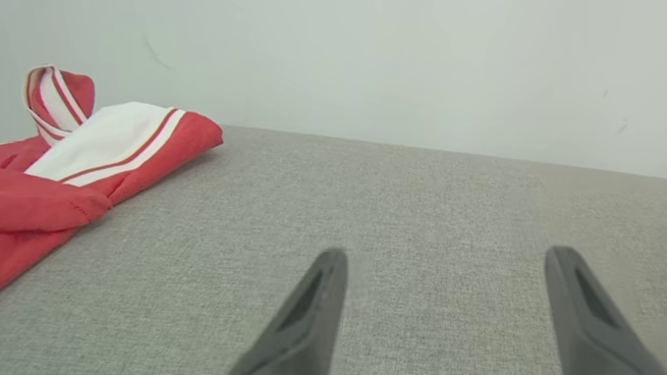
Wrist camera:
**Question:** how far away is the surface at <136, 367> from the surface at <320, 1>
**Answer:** 48.9 cm

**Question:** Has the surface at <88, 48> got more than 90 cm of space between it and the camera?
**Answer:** no

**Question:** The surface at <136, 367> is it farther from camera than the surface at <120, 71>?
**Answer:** no

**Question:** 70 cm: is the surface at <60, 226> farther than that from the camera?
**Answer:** no

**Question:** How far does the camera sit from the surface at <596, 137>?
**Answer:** 60.3 cm

